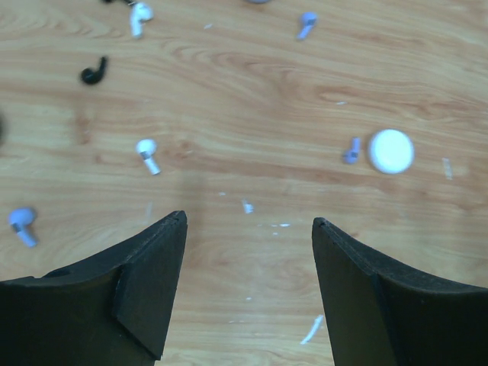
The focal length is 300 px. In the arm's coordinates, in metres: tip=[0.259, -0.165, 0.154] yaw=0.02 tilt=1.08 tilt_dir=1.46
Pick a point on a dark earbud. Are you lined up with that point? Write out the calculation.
Dark earbud: at (90, 76)
Spot straight below the gripper: (211, 232)
Offset right in the image ≈ -0.119 m
Offset up in the image ≈ 0.134 m
Image right, in the arm's axes = (cos(yaw), sin(yaw)) = (cos(0.02), sin(0.02)) = (1.000, 0.020)
Image up, in the arm's axes = (-sin(yaw), cos(yaw)) = (-0.020, 1.000)
Move = offset right × image right + offset up × image up = -0.119 × (1.000, 0.020) + 0.134 × (-0.020, 1.000) = (-0.122, 0.132) m
New position = tip + move = (0.259, -0.165) + (-0.122, 0.132) = (0.137, -0.033) m
Length of the move = √((-0.122)² + 0.132²) = 0.180 m
Lined up (within 0.02 m)? 0.180 ≥ 0.02, so no
